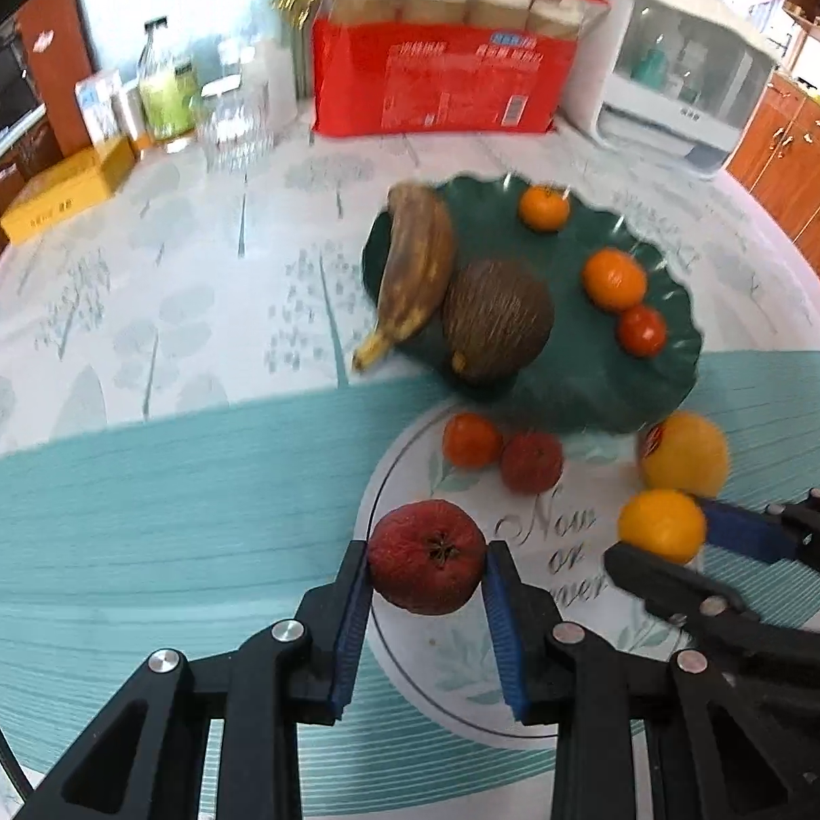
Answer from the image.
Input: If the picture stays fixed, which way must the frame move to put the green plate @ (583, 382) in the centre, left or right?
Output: right
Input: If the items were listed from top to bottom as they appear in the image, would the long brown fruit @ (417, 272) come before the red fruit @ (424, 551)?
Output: yes
